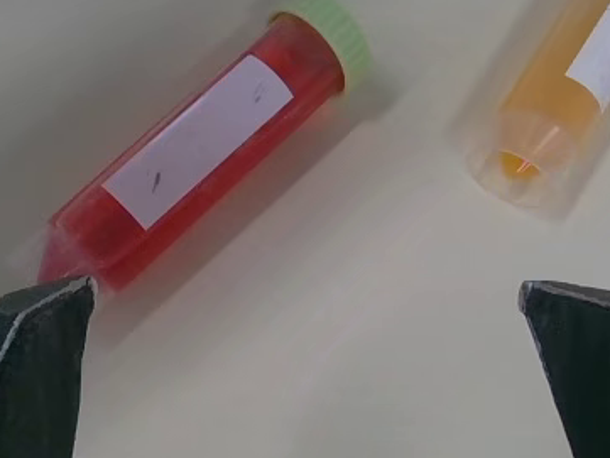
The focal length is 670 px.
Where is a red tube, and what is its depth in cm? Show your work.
Location: (193, 151)
Edge pixels: (153, 126), (217, 198)
Size in the image = sqrt((217 - 153)^2 + (198 - 126)^2) = 96 px
Actual size ≈ 2.8 cm
Depth = focal length * actual size / size in the image = 670 * 2.8 / 96 = 19.5 cm
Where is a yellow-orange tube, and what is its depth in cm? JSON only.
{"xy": [590, 49], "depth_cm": 22.0}
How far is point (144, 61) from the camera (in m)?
0.22
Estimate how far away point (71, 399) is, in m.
0.09
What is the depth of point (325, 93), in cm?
21.0
